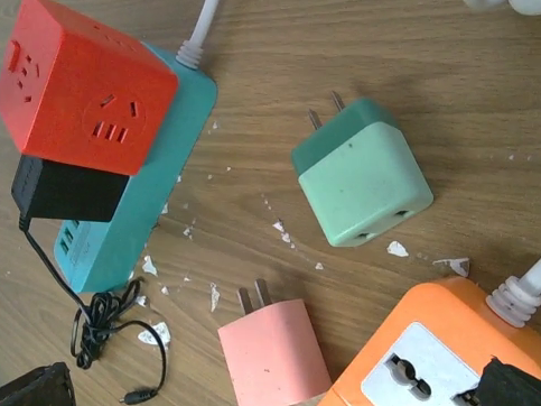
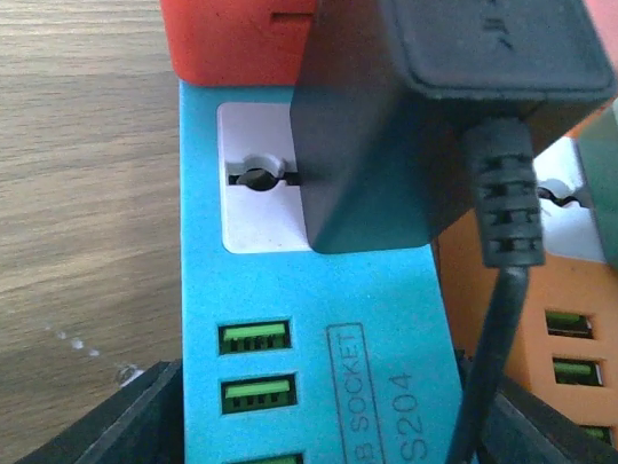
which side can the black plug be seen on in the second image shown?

Right.

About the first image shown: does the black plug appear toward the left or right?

Left.

